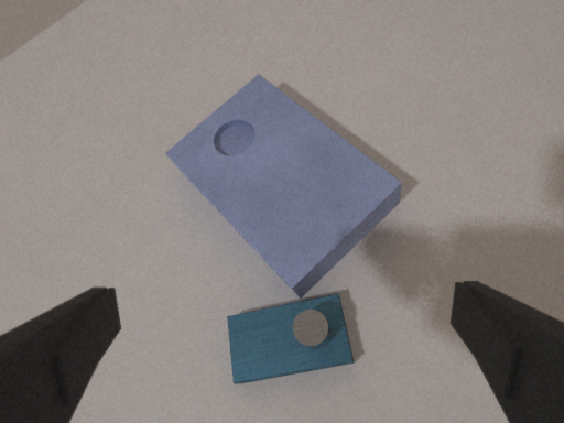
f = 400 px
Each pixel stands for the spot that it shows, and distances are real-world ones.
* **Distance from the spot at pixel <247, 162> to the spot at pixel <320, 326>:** 11 cm
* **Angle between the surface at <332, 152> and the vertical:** 90°
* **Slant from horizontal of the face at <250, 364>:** 0°
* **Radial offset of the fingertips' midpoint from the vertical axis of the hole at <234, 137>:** 14 cm
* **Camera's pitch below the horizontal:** 63°
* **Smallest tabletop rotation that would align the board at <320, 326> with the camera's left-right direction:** 9°
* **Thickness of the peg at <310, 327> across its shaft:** 2 cm
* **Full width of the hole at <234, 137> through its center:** 3 cm
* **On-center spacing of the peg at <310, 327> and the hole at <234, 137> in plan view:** 13 cm
